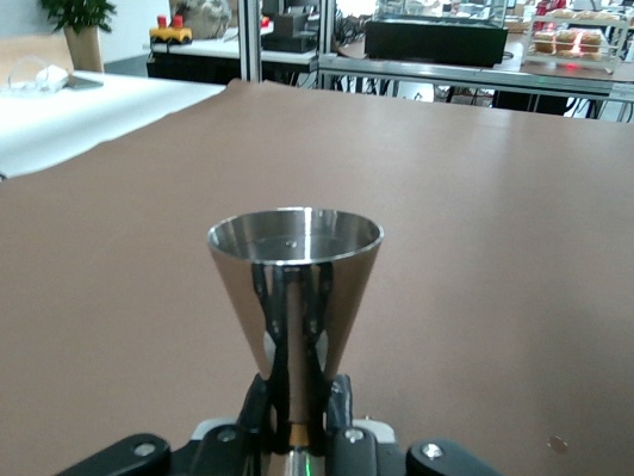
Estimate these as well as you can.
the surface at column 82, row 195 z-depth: 0.57 m.
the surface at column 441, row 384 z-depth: 0.32 m.
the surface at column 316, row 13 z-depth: 1.95 m.
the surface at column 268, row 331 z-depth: 0.11 m.
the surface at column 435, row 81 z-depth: 1.58 m.
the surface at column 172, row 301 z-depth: 0.39 m.
